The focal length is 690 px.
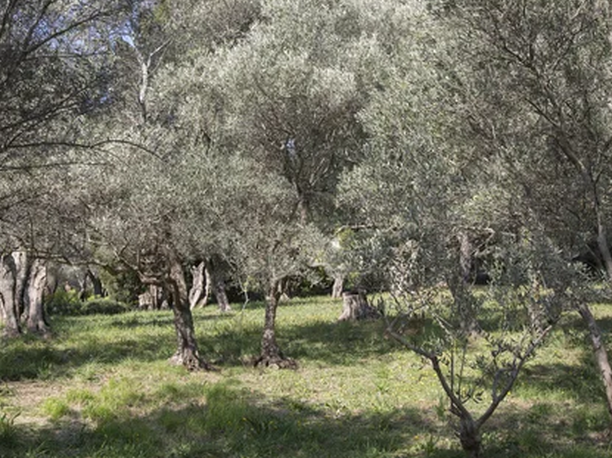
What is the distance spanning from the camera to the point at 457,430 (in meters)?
9.41

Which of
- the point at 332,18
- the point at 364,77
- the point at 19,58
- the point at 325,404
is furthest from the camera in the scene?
the point at 332,18

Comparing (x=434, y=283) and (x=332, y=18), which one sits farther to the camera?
(x=332, y=18)

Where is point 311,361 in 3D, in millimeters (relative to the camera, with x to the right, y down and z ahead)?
(153, 3295, 17331)

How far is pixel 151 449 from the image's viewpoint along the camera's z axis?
10.3 m

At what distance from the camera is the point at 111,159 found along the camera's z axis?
15581 mm

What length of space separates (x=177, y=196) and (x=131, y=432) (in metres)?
5.88

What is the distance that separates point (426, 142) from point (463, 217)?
1.23 m

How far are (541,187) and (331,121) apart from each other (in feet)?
32.9

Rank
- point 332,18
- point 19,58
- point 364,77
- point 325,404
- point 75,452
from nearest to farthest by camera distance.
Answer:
point 19,58
point 75,452
point 325,404
point 364,77
point 332,18

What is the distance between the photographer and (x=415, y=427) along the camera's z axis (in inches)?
450

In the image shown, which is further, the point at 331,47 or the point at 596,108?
the point at 331,47

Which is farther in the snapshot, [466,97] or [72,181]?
[72,181]

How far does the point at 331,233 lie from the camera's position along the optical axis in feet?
59.6

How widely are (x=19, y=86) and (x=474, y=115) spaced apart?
6.89 m

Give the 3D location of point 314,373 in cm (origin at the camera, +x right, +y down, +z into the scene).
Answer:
(21, 332, 1602)

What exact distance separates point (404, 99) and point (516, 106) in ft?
18.0

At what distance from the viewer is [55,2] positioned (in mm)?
8456

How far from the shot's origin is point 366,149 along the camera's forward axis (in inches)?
389

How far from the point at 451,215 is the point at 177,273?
8584mm

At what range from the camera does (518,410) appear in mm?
12296

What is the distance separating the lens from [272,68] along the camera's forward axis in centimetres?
1948

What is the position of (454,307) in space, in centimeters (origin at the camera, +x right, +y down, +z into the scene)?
(192, 101, 890)
